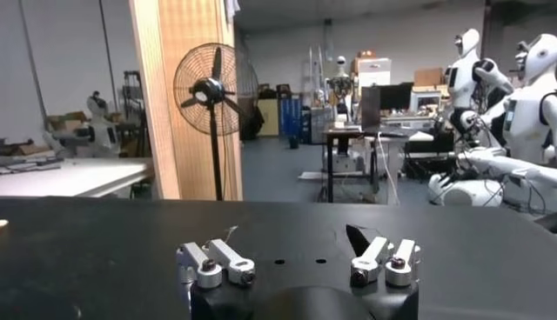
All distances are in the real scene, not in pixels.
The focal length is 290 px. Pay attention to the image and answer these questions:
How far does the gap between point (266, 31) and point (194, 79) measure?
5577 millimetres

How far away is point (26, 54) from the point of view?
3415 mm

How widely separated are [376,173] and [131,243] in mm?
3202

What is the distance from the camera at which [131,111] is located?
5061 millimetres

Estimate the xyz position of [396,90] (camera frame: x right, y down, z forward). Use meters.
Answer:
(1.555, -0.993, 3.810)

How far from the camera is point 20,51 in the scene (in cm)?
335.2

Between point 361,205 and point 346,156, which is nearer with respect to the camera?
point 361,205

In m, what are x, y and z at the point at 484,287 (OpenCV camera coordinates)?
(0.253, 0.151, 0.350)

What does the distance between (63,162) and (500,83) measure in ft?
9.582

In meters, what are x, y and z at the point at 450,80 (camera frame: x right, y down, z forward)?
(1.459, -0.725, 2.431)

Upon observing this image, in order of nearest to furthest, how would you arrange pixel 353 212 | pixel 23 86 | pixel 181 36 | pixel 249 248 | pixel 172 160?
pixel 249 248, pixel 353 212, pixel 172 160, pixel 181 36, pixel 23 86

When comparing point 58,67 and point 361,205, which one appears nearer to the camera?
point 361,205

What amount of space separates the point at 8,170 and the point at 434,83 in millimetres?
7191

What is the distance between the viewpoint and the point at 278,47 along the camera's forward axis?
6684 mm

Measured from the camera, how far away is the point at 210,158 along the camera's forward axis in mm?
2044

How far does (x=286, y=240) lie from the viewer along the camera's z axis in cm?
49.5

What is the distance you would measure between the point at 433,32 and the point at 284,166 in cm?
488.2

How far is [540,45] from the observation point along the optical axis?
1.401 metres

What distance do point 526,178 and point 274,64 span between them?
241.94 inches

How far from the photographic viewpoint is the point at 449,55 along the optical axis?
6451mm

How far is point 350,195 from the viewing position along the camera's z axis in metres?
3.085

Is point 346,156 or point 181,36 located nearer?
point 181,36

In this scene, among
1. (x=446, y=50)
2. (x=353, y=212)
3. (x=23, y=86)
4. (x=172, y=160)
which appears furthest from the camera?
(x=446, y=50)
